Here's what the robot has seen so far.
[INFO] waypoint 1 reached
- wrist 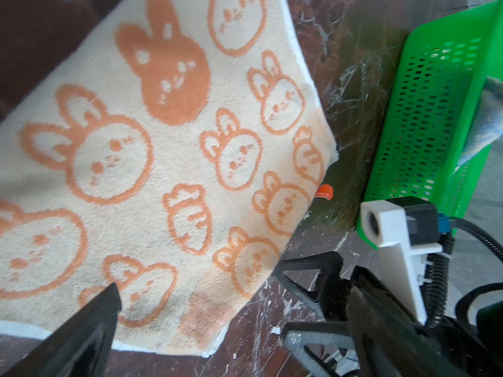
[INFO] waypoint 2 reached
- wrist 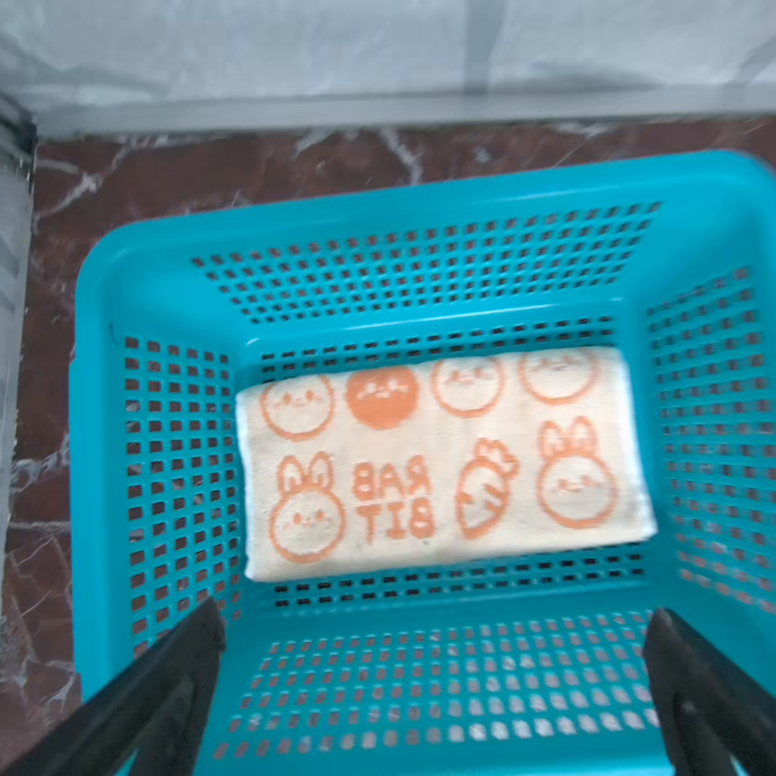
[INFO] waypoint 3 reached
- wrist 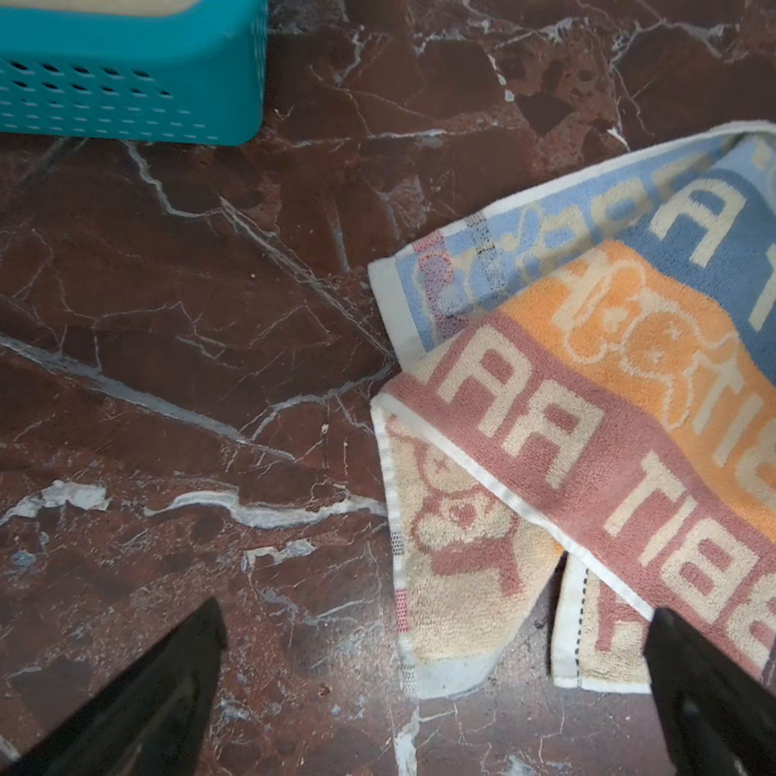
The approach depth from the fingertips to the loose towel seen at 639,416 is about 12.4 cm.
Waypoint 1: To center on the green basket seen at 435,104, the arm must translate right.
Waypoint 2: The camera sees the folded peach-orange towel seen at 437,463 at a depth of 29.1 cm.
